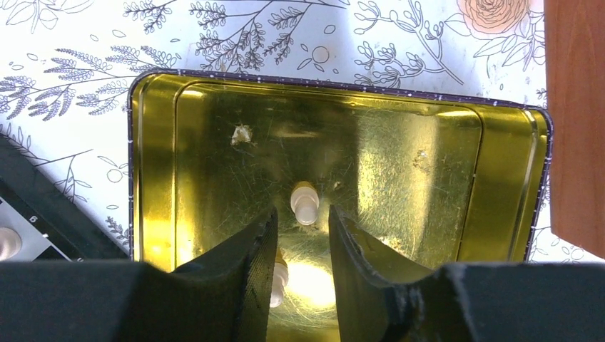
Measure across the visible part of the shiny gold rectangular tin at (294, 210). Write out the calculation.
Real span ≈ 16.9 cm
Edges: (132, 197), (531, 230)
Span in the image = √((531 − 132)² + (230 − 197)²) = 400 px
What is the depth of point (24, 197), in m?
0.160
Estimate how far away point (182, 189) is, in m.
0.173
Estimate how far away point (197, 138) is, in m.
0.168
